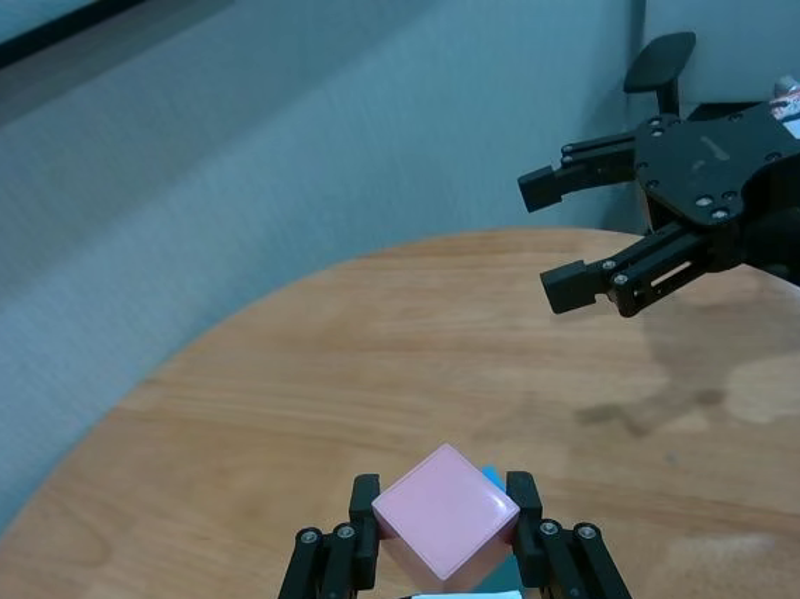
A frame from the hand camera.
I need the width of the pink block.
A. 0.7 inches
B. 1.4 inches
B. 1.4 inches
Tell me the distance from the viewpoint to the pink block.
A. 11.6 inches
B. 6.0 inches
B. 6.0 inches
